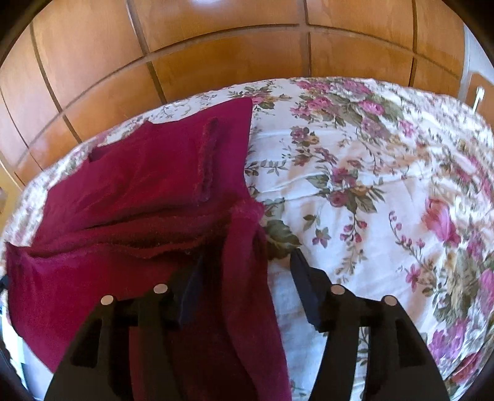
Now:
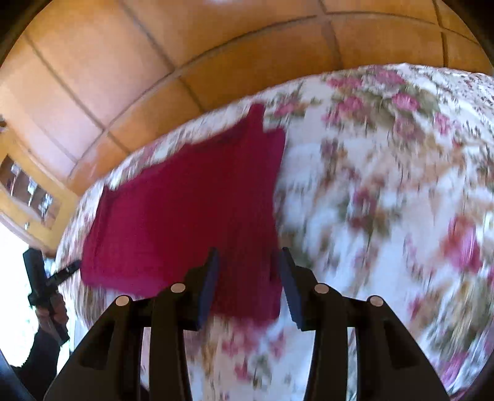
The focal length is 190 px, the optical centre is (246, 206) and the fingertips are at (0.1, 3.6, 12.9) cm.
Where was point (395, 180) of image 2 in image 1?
[369, 164]
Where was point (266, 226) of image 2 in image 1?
[241, 196]
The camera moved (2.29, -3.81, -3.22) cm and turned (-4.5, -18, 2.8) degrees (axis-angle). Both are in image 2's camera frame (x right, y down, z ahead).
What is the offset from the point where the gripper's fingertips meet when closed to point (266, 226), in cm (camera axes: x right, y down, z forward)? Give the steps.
Same point in image 1: (241, 196)
Lens distortion: small
Without the rotation = (241, 196) rotated by (4.5, 18, -2.8) degrees = (302, 179)
Shift in y = 179 - 226 = -47 px
Pixels from centre = 179 - 206 = -27 px
Depth = (focal length * move down - pixels from centre * move ahead) / shift = (190 * (-3.81) - (-27) * (-3.22)) / (-47) = (-723.9 - 86.94) / (-47) = -810.84 / (-47) = 17.3 cm
Right of the camera = (x - centre x) * depth / focal length = (266 - 246) * 17.3 / 190 = 1.8 cm
Down from the camera = (y - centre y) * depth / focal length = (226 - 206) * 17.3 / 190 = 1.8 cm
From the fingertips = (right, down, depth) - fingertips = (1.8, 1.8, 17.3) - (0.1, 3.6, 12.9) = (1.7, -1.8, 4.4) cm
Between the fingers? no
